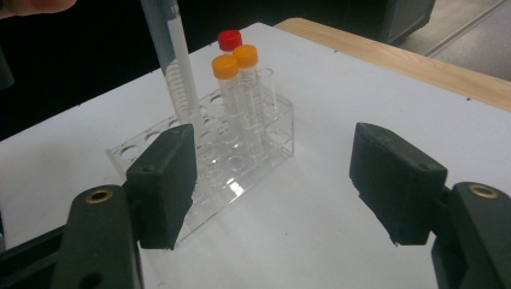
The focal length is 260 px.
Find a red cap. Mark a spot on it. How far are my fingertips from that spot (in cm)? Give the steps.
Where the fingertips would meet: at (276, 159), depth ≈ 11.2 cm
Red cap: at (229, 37), depth ≈ 22.6 cm
Ahead = object depth - fingertip depth = 22.6 - 11.2 = 11.4 cm
Right of the fingertips ≈ -3.1 cm
Down from the fingertips ≈ -9.9 cm
Distance = √(ahead² + right² + down²) = √(11.4² + (-3.1)² + (-9.9)²) = 15.4 cm
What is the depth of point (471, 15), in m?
1.890
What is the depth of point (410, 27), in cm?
161.1
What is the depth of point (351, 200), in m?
0.246
